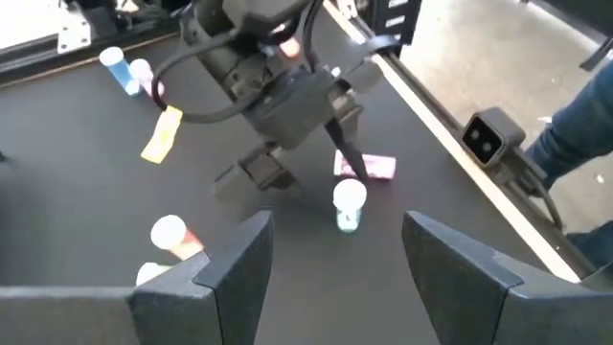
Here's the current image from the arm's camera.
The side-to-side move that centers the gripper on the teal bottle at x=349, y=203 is 2.3 cm to the right.
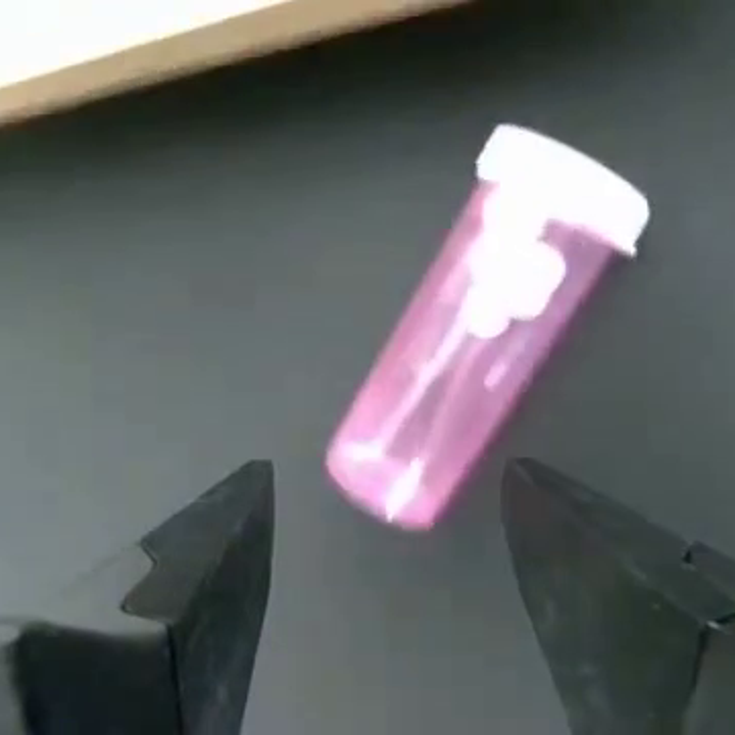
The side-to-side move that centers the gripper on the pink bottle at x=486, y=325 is 1.7 cm to the right.
